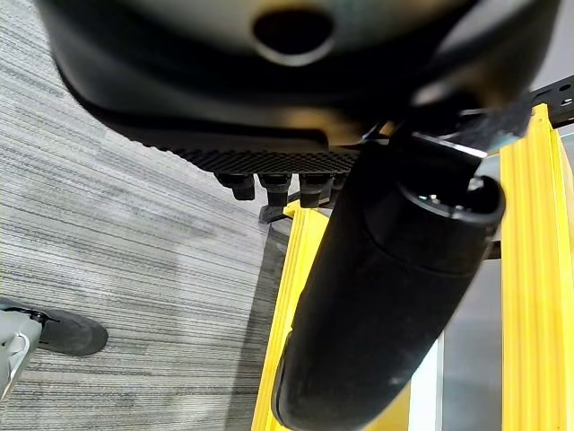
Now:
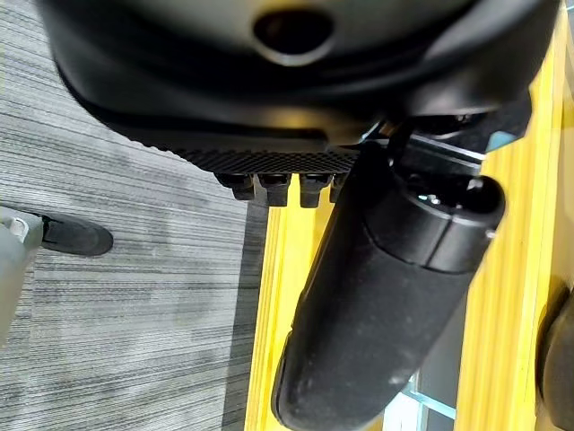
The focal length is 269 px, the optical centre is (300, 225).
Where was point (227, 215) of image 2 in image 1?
[228, 309]
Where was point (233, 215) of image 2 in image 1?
[235, 310]
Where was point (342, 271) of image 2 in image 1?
on the gripper
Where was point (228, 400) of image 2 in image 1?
out of view
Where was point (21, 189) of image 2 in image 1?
[27, 284]
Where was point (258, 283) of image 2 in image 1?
[253, 387]
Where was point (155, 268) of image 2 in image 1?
[145, 369]
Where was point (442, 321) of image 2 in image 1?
on the gripper
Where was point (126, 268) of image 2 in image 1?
[113, 370]
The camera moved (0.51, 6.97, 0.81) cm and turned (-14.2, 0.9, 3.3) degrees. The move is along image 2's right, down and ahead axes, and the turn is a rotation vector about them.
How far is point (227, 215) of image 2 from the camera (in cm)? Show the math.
In image 1: (228, 309)
Lens distortion: small
Corrected for the turn = (228, 309) rotated by (14.2, -0.9, -3.3) degrees = (230, 244)
Disparity in y = 244 − 215 = 29 px
Pixels from centre = 244 − 225 = 19 px
Depth = (focal length × move down − pixels from centre × move ahead) / disparity = (269 × 6.97 − 19 × 0.81) / 29 = (1874.93 − 15.39) / 29 = 1859.54 / 29 = 64.1 cm
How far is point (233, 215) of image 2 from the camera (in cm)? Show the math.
In image 1: (235, 310)
Lens distortion: small
Corrected for the turn = (235, 310) rotated by (14.2, -0.9, -3.3) degrees = (237, 244)
Disparity in y = 244 − 215 = 29 px
Pixels from centre = 244 − 225 = 19 px
Depth = (focal length × move down − pixels from centre × move ahead) / disparity = (269 × 6.97 − 19 × 0.81) / 29 = (1874.93 − 15.39) / 29 = 1859.54 / 29 = 64.1 cm
